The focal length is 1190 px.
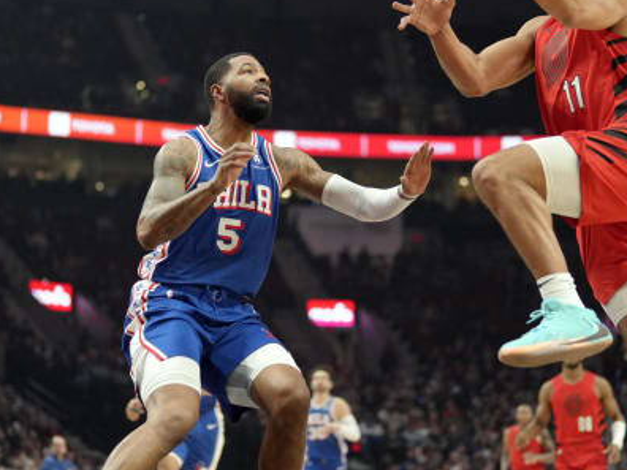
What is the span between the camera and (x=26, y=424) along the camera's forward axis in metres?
24.9

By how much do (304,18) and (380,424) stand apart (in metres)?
14.6

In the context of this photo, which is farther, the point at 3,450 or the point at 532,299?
the point at 532,299

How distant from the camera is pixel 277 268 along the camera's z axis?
33.3m

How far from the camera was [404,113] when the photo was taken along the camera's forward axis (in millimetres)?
34307

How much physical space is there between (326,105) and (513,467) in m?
20.5

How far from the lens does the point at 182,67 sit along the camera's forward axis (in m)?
34.5

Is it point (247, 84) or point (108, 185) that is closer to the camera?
point (247, 84)

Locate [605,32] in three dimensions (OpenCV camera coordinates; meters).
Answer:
(1.32, -0.92, 5.30)

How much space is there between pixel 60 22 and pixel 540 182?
29895mm

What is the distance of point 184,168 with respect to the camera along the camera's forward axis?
6.09 metres

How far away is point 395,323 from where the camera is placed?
31.9 meters

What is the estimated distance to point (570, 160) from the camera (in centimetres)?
498

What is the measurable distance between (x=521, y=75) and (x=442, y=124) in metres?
28.3

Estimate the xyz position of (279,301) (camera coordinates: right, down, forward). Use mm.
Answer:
(-909, 1792, 32309)

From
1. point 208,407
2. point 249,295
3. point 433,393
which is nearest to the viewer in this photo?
point 249,295

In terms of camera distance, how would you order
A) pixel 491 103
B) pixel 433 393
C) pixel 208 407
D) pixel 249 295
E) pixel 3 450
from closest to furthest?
pixel 249 295
pixel 208 407
pixel 3 450
pixel 433 393
pixel 491 103

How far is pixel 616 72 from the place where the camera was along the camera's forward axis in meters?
5.27

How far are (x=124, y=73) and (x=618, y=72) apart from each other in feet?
95.4

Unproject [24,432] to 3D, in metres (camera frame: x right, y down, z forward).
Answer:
(-5.67, 3.90, 24.03)

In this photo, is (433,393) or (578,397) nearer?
(578,397)

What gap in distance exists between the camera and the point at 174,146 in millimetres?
6141

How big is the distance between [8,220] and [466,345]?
12.1m
